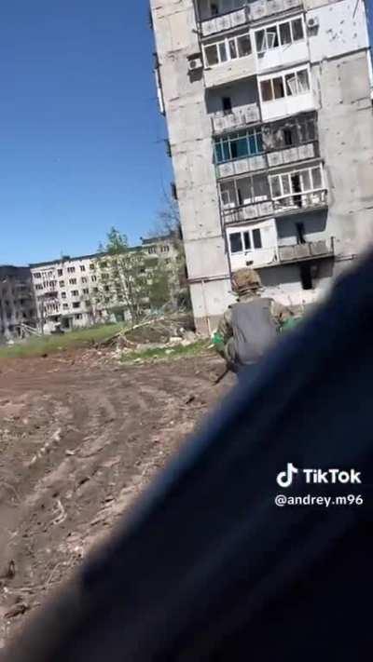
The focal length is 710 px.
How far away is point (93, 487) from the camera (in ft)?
21.9

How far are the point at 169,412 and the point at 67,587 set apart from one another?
31.9 ft

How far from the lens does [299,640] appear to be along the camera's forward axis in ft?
3.58

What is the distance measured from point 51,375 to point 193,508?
78.6 ft

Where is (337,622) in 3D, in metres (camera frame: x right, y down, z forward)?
(0.23, 0.44, 1.06)

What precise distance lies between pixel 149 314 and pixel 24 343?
7118mm

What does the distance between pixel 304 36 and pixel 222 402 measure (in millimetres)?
37362

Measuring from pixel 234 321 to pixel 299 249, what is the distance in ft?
105

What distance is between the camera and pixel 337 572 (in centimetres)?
106

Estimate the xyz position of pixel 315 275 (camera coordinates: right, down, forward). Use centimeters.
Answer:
(650, -282, 3569)

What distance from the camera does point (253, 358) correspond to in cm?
414

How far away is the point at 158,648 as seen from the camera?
45.6 inches

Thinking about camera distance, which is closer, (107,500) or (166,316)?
(107,500)

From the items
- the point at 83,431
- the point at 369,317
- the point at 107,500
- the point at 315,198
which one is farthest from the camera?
the point at 315,198

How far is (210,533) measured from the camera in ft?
3.76

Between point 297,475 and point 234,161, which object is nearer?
point 297,475

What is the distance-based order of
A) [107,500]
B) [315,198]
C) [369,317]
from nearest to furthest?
[369,317]
[107,500]
[315,198]

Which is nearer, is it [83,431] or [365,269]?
[365,269]

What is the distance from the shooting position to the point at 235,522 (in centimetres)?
113

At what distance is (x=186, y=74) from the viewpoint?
37.8m

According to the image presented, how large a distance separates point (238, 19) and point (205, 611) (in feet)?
127

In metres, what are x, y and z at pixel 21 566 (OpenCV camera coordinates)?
(-1.16, 1.66, 5.00)

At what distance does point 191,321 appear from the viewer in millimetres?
38000
